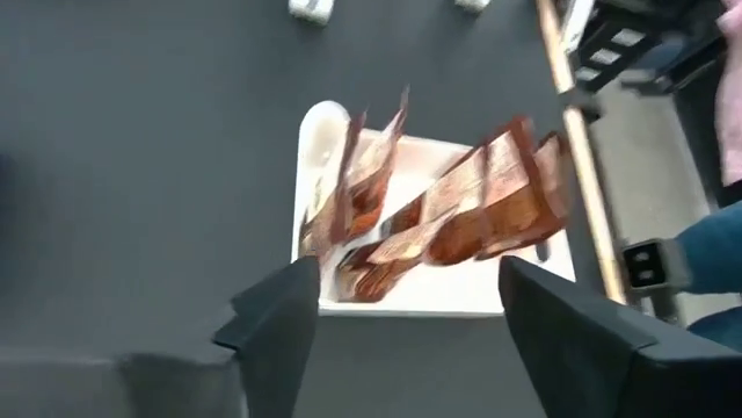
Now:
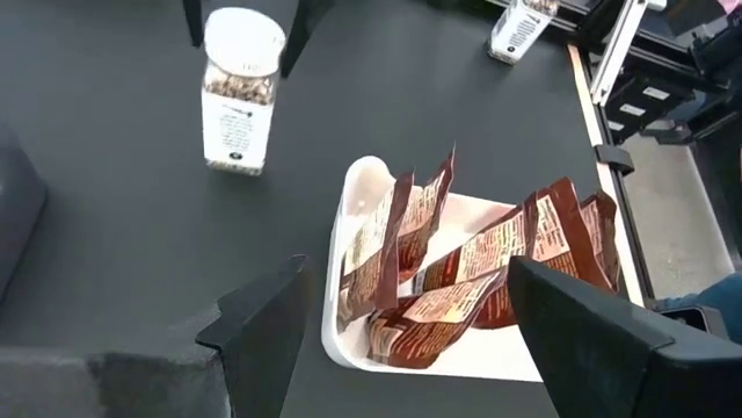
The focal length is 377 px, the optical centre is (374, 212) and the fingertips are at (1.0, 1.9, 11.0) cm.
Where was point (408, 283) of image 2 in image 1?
[375, 230]
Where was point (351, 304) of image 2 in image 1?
[313, 248]
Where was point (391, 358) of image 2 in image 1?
[355, 297]
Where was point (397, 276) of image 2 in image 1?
[349, 213]
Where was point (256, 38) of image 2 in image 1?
out of view
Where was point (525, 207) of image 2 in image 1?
[484, 145]
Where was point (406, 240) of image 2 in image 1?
[365, 184]
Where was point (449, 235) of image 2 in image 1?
[413, 180]
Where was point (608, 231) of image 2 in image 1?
[566, 167]
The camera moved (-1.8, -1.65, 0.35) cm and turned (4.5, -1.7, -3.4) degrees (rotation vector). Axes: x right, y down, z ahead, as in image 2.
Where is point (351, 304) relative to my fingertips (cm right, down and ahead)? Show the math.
In image 1: (313, 248)
Lens distortion: small
With the camera's turn undone = (313, 248) rotated by (-4.5, 1.7, 3.4) degrees = (321, 275)
Parallax in x = 321 - 351 = -30 px
Pixels from centre = 321 - 374 = -53 px
Depth = (focal length × move right - pixels from centre × move ahead) / parallax = (377 × (-1.8) - (-53) × 0.35) / (-30) = (-678.6 - (-18.55)) / (-30) = -660.05 / (-30) = 22.0 cm
Right of the camera = (x - centre x) × depth / focal length = (351 - 374) × 22.0 / 377 = -1.3 cm
Down from the camera = (y - centre y) × depth / focal length = (304 - 212) × 22.0 / 377 = 5.4 cm
Offset = (right, down, depth) - fingertips = (-1.3, 5.4, 22.0) - (1.0, 1.9, 11.0) = (-2.3, 3.5, 11.0) cm
Would closing now pinch that exact spot? no
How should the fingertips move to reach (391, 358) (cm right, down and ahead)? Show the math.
In image 1: (355, 297)
Lens distortion: small
With the camera's turn undone = (355, 297) rotated by (-4.5, 1.7, 3.4) degrees = (360, 328)
Parallax in x = 360 - 391 = -31 px
Pixels from centre = 360 - 374 = -14 px
Depth = (focal length × move right - pixels from centre × move ahead) / parallax = (377 × (-1.8) - (-14) × 0.35) / (-31) = (-678.6 - (-4.9)) / (-31) = -673.7 / (-31) = 21.7 cm
Right of the camera = (x - centre x) × depth / focal length = (391 - 374) × 21.7 / 377 = 1.0 cm
Down from the camera = (y - centre y) × depth / focal length = (358 - 212) × 21.7 / 377 = 8.4 cm
Offset = (right, down, depth) - fingertips = (1.0, 8.4, 21.7) - (1.0, 1.9, 11.0) = (0.0, 6.5, 10.7) cm
Would closing now pinch that exact spot? no
